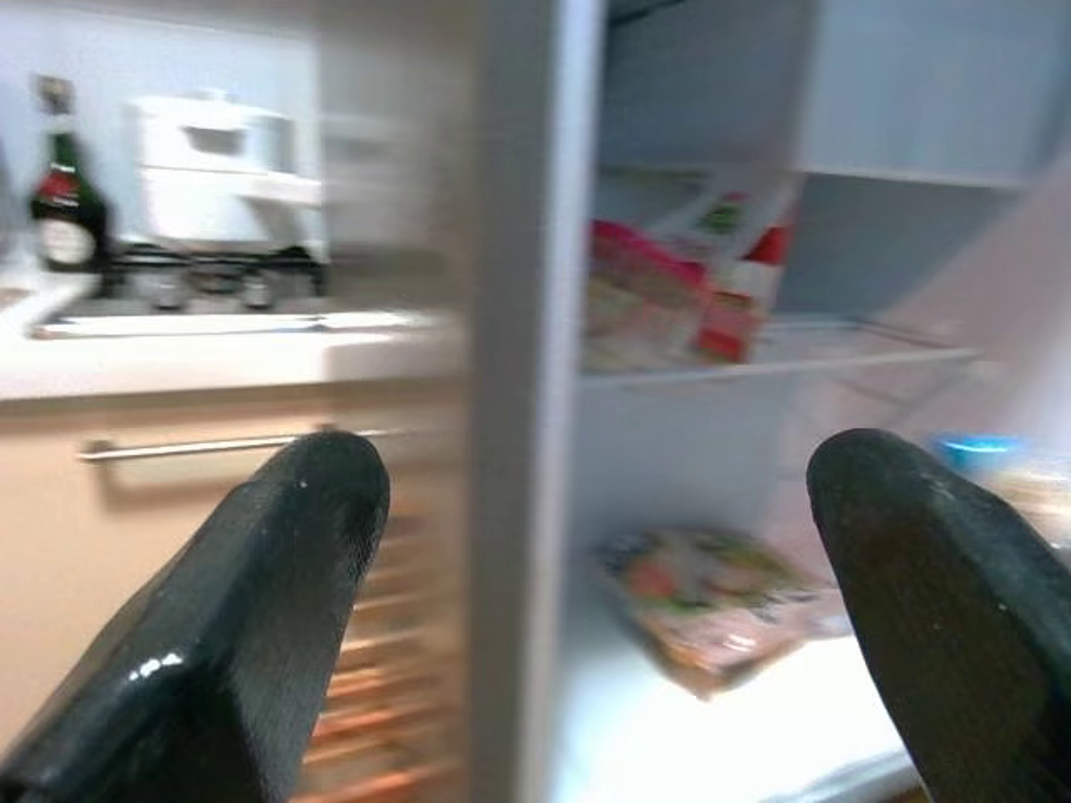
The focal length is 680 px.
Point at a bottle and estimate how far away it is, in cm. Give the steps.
Pixel: (69, 209)
Edges: (69, 82), (69, 271)
Size in the image = 271 - 82 = 189 px
True size ≈ 23.4 cm
Depth = focal length * true size / size in the image = 680 * 23.4 / 189 = 84.2 cm
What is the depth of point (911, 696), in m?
0.076
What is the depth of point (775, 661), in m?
0.410
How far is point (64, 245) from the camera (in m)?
0.851
